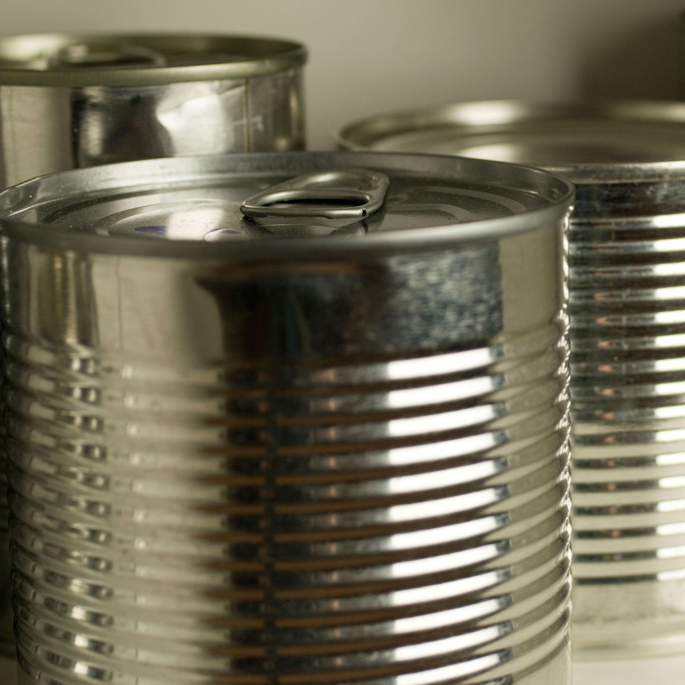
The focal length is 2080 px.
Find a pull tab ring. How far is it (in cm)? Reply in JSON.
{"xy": [319, 199], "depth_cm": 37.5}
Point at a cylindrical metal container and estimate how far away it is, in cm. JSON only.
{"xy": [665, 352], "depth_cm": 40.0}
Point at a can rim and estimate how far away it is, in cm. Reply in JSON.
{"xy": [599, 110], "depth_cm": 46.8}
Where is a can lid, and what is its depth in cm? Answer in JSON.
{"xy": [582, 134], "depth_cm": 45.7}
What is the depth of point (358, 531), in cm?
33.4
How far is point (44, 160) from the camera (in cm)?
38.8
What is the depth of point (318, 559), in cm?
33.4
